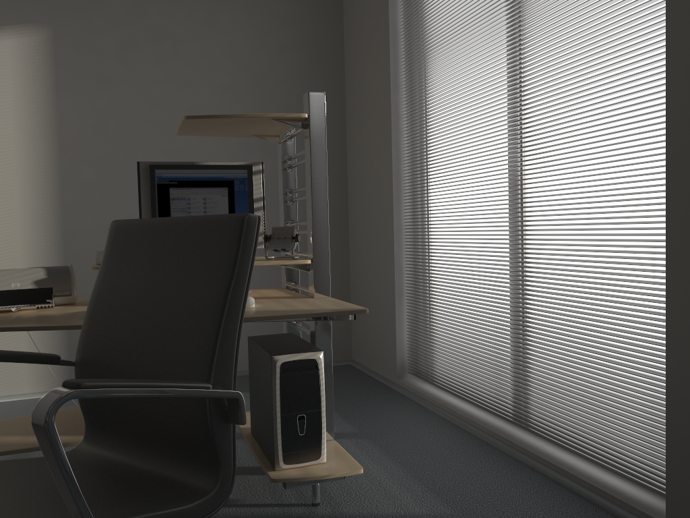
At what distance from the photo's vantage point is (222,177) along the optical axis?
253 centimetres

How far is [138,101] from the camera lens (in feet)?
12.9

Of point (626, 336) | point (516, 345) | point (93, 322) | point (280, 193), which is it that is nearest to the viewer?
point (93, 322)

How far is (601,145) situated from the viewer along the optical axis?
2.32 metres

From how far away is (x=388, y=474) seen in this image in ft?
8.04

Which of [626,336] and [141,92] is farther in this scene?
[141,92]

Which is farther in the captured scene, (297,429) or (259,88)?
(259,88)

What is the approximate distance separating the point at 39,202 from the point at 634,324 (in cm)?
342

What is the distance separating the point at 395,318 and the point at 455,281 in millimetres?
526

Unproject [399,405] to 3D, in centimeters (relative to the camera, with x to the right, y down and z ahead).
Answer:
(31, 83, 340)

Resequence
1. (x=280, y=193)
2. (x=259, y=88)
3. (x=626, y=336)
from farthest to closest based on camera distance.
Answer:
(x=259, y=88) > (x=280, y=193) > (x=626, y=336)

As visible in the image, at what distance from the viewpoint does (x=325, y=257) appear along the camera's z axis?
8.01 feet

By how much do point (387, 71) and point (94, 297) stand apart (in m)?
2.72

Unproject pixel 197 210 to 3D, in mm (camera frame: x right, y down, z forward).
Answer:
(-621, -202, 2510)

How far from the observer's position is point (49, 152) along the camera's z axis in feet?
12.4

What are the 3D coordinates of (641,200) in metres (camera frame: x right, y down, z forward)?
(1.07, -0.21, 2.16)

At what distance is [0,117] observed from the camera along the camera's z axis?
366cm

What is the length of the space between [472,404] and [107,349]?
7.49ft

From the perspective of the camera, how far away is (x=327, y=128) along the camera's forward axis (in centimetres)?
439

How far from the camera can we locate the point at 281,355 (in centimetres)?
217

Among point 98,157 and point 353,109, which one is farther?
point 353,109

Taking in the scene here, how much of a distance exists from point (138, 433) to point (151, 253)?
406 mm

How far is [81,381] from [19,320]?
128 cm
